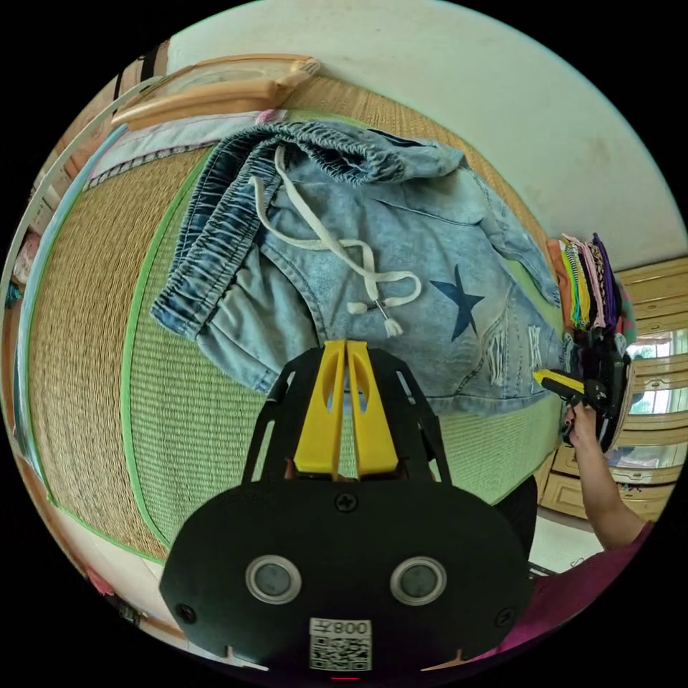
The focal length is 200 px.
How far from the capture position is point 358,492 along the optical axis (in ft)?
0.162
